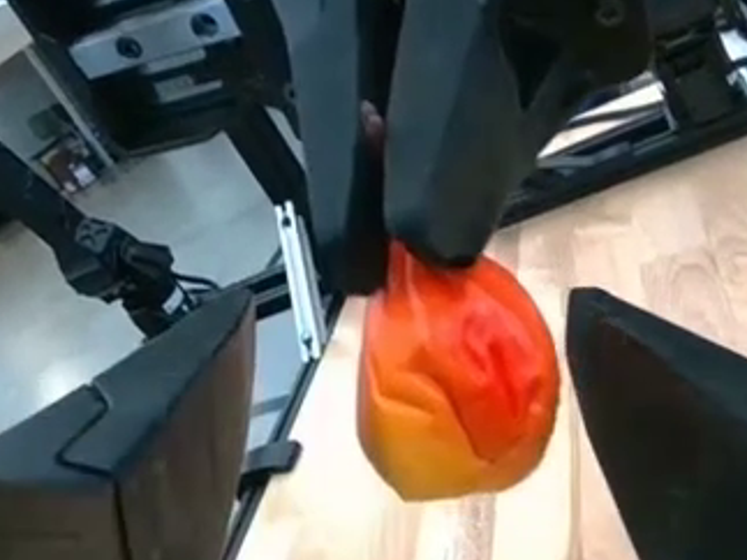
Give me the width of the orange fruit, please. I need it in mm. Roughly is fine.
23 millimeters
Where along the depth axis is the orange fruit, counting from the camera? I need it in mm. Roughly is fine.
84 millimeters
